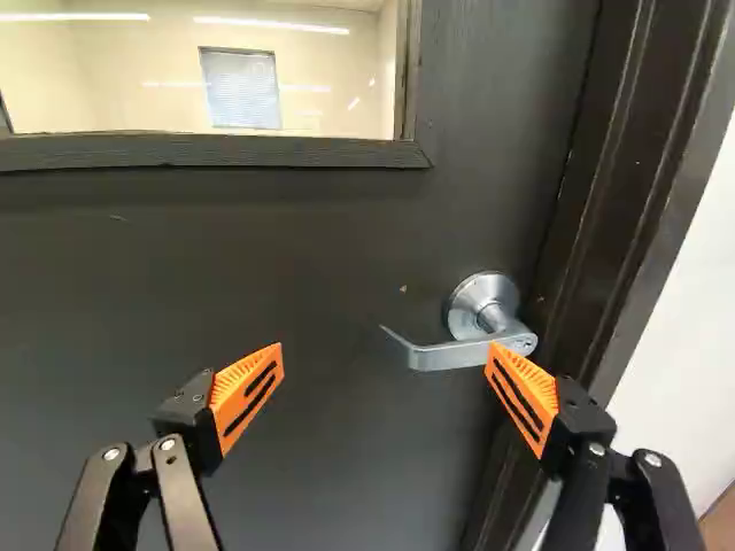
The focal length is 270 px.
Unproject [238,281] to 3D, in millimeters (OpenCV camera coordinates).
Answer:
(-117, -5, 234)

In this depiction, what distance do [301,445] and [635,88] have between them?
45.7 cm

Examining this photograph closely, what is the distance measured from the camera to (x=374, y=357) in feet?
0.98

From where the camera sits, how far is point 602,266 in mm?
241

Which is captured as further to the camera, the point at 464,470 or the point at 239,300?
the point at 464,470

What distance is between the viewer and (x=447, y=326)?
30.1cm

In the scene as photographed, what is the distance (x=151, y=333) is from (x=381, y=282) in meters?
0.20

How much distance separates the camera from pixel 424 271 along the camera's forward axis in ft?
0.89

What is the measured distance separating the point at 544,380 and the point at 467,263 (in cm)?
16.0

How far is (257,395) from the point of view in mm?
155

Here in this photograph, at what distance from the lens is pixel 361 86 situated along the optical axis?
223mm

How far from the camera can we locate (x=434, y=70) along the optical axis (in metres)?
0.20

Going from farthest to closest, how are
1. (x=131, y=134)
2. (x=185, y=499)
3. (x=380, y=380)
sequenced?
1. (x=380, y=380)
2. (x=131, y=134)
3. (x=185, y=499)

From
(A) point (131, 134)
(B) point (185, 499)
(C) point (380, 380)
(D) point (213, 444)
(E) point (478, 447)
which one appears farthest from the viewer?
(E) point (478, 447)

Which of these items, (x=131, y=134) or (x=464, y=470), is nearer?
(x=131, y=134)

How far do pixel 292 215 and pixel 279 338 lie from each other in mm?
117

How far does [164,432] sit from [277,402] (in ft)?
0.65

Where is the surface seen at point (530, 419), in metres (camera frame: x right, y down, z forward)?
(0.075, 0.064, 0.132)

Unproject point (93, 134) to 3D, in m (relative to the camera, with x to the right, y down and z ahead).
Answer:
(-0.183, -0.099, 0.172)

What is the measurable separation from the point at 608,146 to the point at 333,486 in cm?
47.8

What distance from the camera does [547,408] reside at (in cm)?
12.0

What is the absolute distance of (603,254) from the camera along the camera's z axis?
23.8 centimetres

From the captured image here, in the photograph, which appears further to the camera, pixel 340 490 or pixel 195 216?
pixel 340 490
